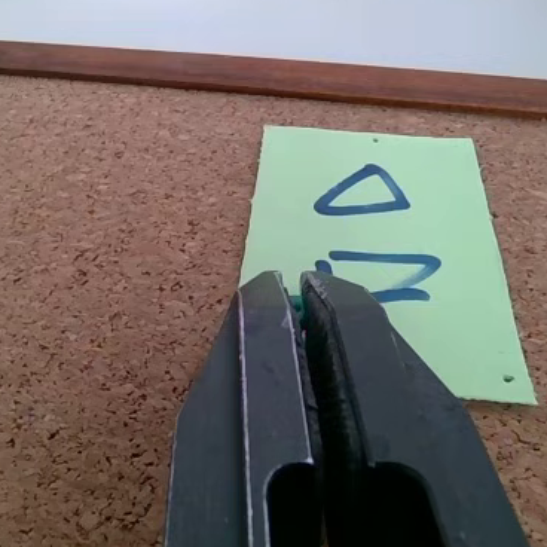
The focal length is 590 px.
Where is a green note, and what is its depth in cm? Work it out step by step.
Position in the image: (400, 229)
Edges: (245, 255), (503, 271)
Size in pixels = √((503 - 245)² + (271 - 255)²) = 258 px
Real size ≈ 5.8 cm
Distance from the camera = focal length · real size / size in pixels = 590 · 5.8 / 258 = 13.3 cm
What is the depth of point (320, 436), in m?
0.067
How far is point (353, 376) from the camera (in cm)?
6.6
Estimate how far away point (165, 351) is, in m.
0.118
